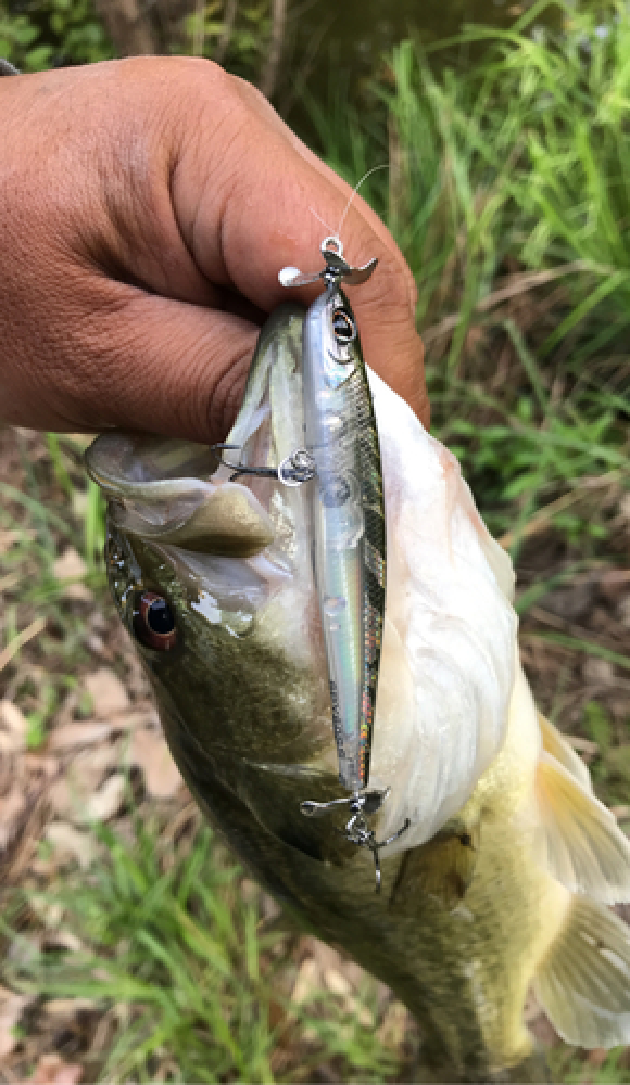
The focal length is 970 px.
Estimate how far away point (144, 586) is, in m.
0.183
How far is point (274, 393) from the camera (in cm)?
16.5
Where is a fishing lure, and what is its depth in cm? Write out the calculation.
Pixel: (342, 530)
Opposite edges: (329, 237), (374, 862)
Span in the image = √((374 - 329)² + (862 - 237)²) = 627 px
Actual span ≈ 10.5 cm
Depth = focal length · actual span / span in the image = 970 · 10.5 / 627 = 16.2 cm
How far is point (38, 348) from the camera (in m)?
0.205
